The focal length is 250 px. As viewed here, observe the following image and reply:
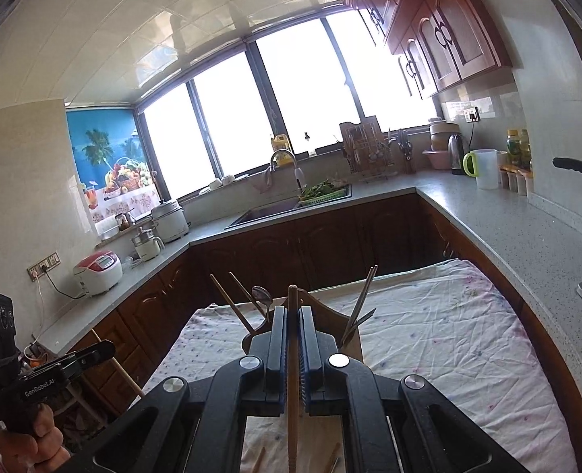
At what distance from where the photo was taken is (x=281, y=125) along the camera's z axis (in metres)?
1.88

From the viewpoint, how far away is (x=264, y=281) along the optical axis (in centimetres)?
154.3

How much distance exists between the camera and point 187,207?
2.15 m

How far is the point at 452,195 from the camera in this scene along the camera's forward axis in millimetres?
843

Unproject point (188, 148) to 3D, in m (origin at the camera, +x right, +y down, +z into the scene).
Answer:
(-0.975, -0.846, 2.128)

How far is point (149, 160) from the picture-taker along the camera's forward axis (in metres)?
2.18

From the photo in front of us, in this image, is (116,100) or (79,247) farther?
(116,100)

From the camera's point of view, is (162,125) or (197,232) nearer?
(197,232)

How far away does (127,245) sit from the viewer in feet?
5.32

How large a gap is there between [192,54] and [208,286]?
203.6 cm

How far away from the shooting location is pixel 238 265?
1543 mm

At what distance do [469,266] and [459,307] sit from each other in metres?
0.15

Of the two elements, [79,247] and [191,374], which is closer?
[191,374]

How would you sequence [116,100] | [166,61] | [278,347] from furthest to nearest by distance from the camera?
[116,100]
[166,61]
[278,347]

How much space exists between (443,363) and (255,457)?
1.049 feet

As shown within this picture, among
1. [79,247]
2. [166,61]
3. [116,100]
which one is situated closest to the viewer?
[79,247]

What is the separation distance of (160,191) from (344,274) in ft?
6.52

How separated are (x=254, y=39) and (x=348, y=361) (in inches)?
92.33

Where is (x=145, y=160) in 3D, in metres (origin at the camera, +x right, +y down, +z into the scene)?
(-1.476, -0.795, 2.131)

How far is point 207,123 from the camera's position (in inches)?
79.66

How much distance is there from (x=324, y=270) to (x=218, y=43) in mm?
2091

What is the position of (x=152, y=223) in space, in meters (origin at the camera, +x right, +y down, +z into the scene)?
(-1.138, -0.123, 1.825)

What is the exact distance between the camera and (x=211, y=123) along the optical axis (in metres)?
2.02
